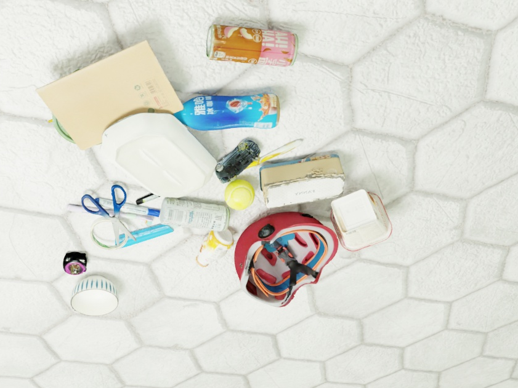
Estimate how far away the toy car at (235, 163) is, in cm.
114.5
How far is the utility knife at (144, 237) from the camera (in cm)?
129.3
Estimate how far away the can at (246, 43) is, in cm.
94.7
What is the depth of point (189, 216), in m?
1.205
